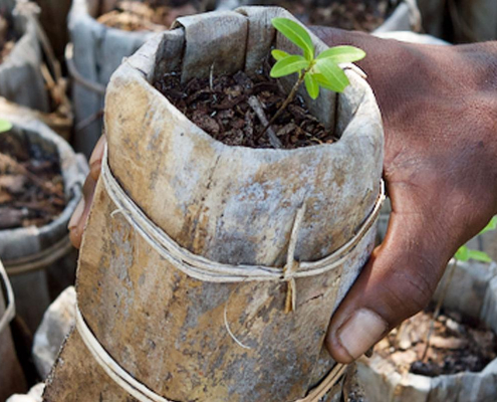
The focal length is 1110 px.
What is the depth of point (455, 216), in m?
0.446
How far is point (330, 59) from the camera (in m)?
0.387
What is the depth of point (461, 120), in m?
0.466
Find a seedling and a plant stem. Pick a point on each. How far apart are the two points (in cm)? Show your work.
Seedling: pixel (310, 63), depth ~ 39.0 cm
Plant stem: pixel (438, 309), depth ~ 66.8 cm
Offset in the image plane ~ 14.6 cm
Depth offset = 66.8 - 39.0 = 27.8 cm
Total distance = sqrt(offset in the image plane**2 + depth offset**2) = sqrt(14.6**2 + 27.8**2) = 31.4 cm
